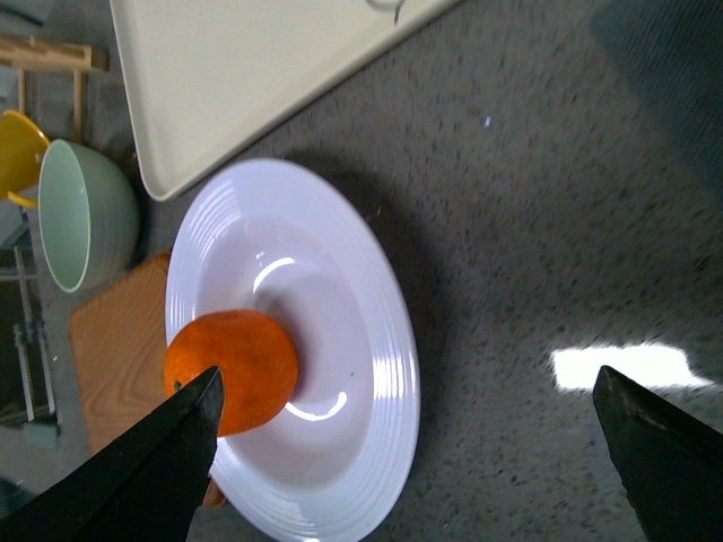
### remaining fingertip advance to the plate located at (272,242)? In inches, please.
7.0 in.

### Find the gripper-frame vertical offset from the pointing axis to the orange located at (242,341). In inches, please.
Down by 3.5 in.

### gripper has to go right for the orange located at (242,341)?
No.

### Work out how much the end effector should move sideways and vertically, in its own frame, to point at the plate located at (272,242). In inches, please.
Left by 2.5 in, then down by 2.0 in.

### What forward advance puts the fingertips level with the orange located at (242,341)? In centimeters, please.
12.6 cm.

